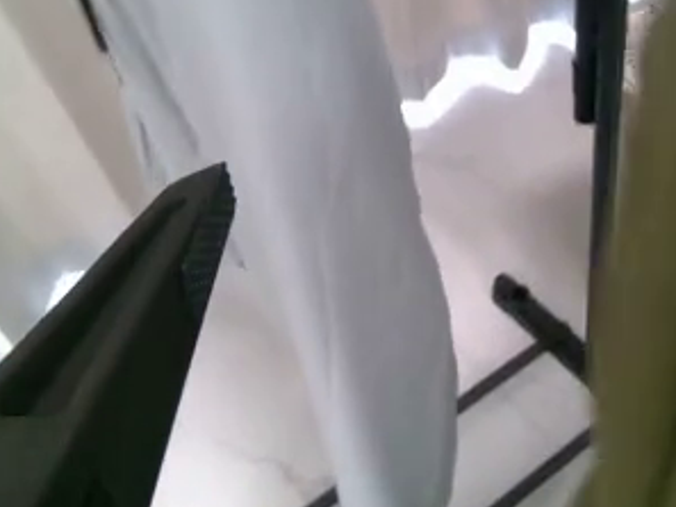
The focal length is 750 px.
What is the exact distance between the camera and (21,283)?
46.70 inches

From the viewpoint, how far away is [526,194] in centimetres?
122.1

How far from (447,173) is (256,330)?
422 millimetres

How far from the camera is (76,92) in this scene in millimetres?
1068

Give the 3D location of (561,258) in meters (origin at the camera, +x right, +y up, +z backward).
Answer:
(0.348, -0.008, -1.123)

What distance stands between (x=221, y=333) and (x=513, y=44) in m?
0.80

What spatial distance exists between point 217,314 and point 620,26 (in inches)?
30.84

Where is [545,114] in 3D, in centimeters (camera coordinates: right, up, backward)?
(39.2, 26.2, -135.3)

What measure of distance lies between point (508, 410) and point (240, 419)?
14.31 inches

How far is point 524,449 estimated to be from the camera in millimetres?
926

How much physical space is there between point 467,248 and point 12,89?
2.214ft

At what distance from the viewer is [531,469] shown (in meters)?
0.91

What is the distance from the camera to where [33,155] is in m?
1.10

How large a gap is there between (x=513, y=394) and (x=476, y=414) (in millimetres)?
57

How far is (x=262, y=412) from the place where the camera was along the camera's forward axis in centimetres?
105.3

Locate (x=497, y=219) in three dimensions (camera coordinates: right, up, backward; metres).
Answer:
(0.262, 0.055, -1.195)

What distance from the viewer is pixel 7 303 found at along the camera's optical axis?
46.60 inches

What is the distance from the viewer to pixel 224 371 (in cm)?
111.0
